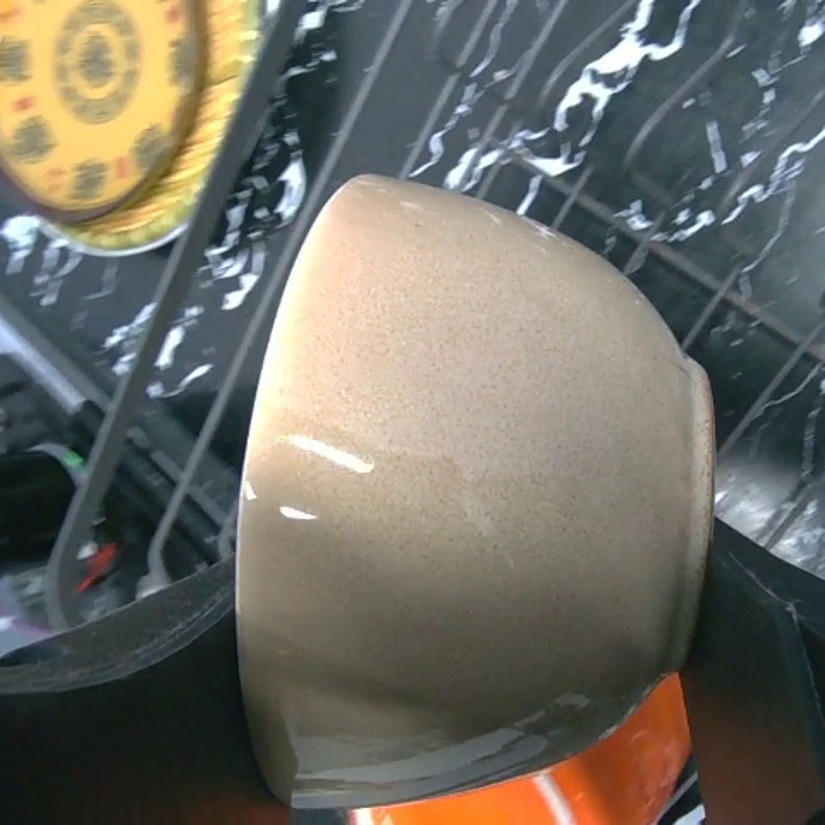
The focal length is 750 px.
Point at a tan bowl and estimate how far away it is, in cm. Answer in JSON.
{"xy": [475, 490], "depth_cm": 9.4}
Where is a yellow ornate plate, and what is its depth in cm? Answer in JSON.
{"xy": [100, 78], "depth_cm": 34.3}
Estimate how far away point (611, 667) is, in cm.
10.4
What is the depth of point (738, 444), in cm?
26.7
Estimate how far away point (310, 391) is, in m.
0.09
